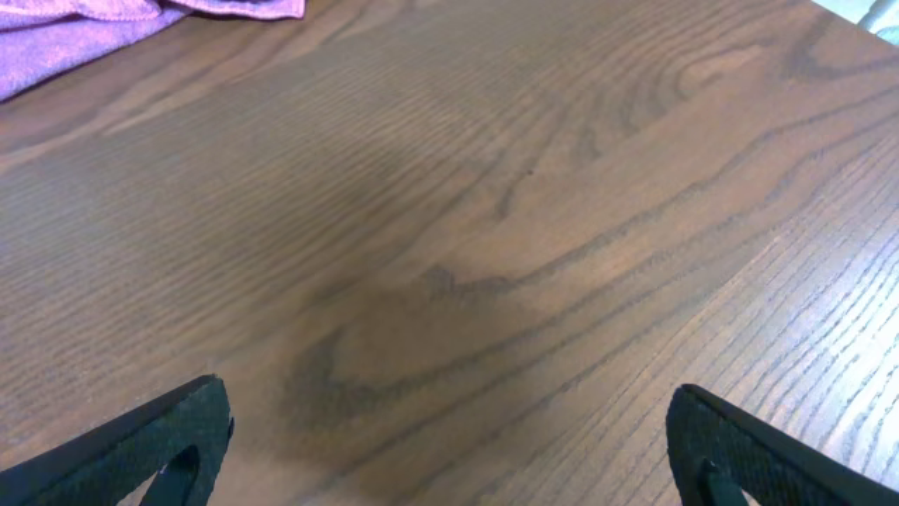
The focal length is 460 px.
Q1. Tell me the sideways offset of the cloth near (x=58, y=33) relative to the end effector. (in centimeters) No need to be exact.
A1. left by 24 cm

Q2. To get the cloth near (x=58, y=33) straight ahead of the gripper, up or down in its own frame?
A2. up

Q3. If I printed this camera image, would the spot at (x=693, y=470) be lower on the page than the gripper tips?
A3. yes

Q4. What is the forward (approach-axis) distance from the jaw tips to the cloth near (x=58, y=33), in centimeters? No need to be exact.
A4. 23 cm

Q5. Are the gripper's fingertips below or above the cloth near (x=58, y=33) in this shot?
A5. below

